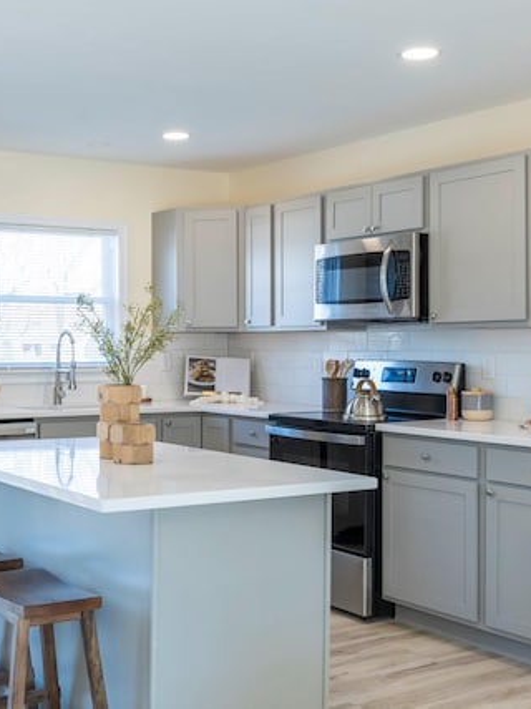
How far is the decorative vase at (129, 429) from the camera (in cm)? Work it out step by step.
Endpoints: (125, 385), (126, 464)
Physical size ~ 25.0 cm
Apparent size = sqrt((126 - 125)**2 + (464 - 385)**2) = 79 px
Focal length ~ 1000 px
Depth = focal length * physical size / apparent size = 1000 * 25.0 / 79 = 316.5 cm
